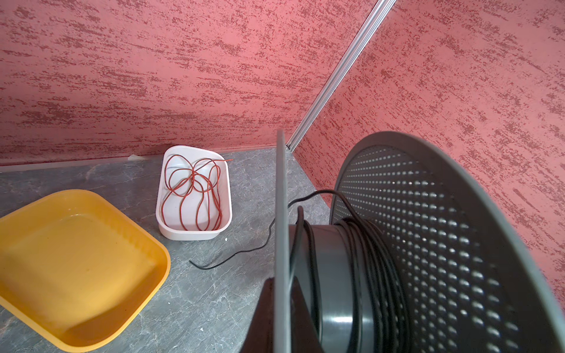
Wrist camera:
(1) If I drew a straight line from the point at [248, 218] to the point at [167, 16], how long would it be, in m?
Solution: About 0.468 metres.
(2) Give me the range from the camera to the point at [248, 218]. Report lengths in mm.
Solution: About 593 millimetres.
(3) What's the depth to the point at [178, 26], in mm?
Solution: About 381 millimetres.
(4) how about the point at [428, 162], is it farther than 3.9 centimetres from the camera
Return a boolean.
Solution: True
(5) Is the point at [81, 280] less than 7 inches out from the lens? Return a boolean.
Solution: False
